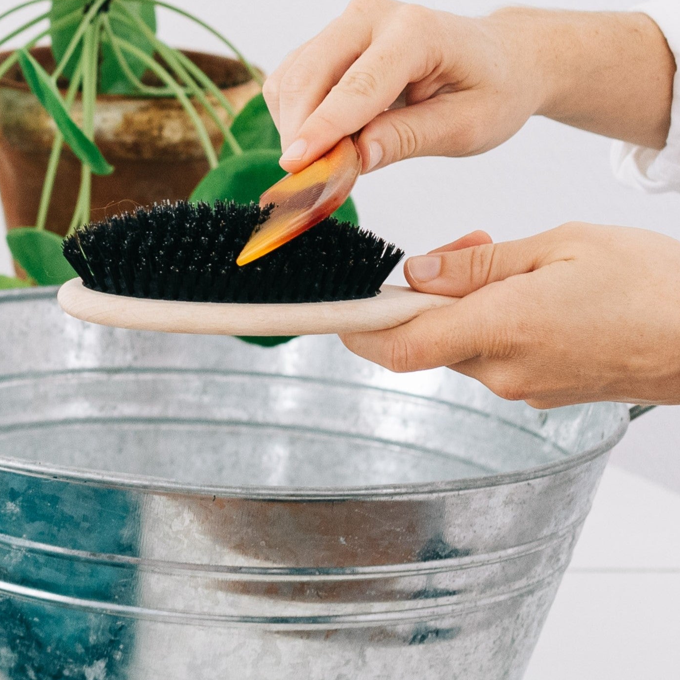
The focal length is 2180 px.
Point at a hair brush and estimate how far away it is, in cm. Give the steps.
Location: (225, 290)
Opposite edges: (69, 261), (448, 303)
Apparent size = √((448 - 69)² + (303 - 261)²) = 381 px
Physical size ≈ 15.6 cm
Depth = focal length × physical size / apparent size = 2180 × 15.6 / 381 = 89.3 cm
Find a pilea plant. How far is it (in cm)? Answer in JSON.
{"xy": [79, 26], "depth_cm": 117.4}
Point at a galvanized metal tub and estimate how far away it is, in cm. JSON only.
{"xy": [204, 545], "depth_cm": 82.3}
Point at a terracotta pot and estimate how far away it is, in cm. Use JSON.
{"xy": [119, 136], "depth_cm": 116.4}
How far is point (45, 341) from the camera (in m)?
1.061
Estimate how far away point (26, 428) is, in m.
1.059
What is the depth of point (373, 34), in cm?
94.9
